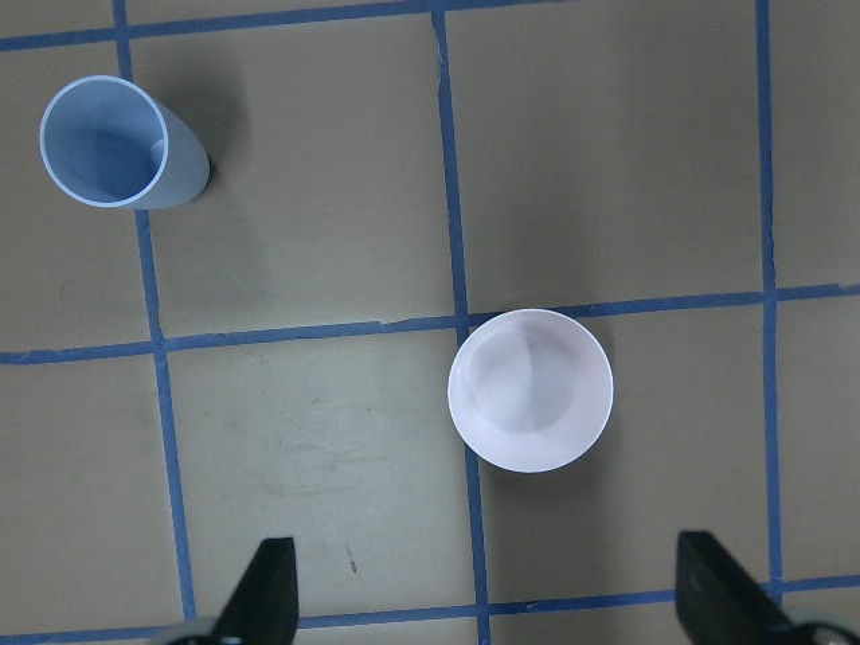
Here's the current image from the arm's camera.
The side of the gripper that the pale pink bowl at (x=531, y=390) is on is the right.
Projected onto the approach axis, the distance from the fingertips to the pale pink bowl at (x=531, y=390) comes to 32.3 cm.
